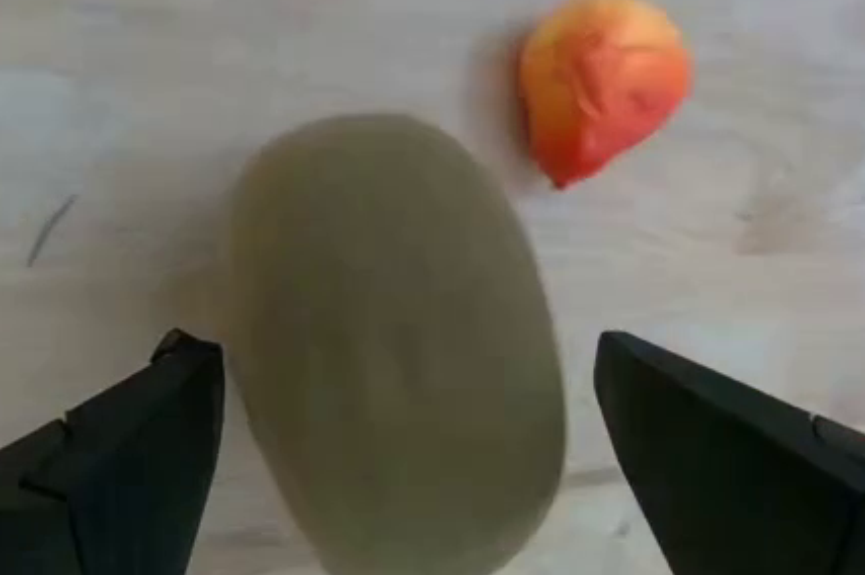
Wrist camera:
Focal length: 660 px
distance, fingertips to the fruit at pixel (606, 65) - 62 mm
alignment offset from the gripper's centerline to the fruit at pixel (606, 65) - 36 mm to the right, then 45 mm up
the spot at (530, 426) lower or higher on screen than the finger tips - lower
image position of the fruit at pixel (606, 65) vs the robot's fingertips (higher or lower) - higher
